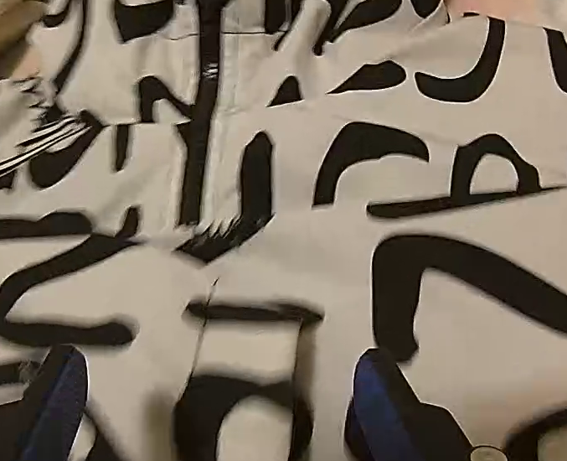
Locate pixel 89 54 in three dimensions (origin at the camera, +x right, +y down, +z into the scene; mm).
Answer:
(-123, -114, 304)

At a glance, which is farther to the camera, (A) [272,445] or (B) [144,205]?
(B) [144,205]

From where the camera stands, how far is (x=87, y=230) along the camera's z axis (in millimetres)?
261

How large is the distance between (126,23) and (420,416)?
0.295 meters

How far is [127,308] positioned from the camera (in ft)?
0.753

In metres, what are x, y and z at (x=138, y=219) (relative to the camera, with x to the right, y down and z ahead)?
(-0.074, -0.006, 0.259)

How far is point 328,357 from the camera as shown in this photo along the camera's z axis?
0.199m

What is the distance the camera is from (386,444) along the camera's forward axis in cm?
9.5

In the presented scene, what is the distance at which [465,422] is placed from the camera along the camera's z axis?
0.577 ft

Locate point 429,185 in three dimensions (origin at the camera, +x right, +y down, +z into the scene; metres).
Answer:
(0.067, -0.020, 0.231)

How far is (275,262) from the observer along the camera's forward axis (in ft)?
0.742

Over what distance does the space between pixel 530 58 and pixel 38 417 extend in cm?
28.2

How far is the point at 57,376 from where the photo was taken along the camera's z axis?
0.317 feet

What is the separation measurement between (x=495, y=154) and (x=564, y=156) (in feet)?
0.117

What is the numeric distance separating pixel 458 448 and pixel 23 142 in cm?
31.6

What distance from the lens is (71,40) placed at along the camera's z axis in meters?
0.310

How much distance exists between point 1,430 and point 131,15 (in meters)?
0.286

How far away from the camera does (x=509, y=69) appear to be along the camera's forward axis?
0.831 ft

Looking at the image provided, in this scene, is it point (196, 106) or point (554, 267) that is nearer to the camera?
point (554, 267)

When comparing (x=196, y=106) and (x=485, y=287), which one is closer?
(x=485, y=287)

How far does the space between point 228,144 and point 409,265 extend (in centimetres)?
11.6
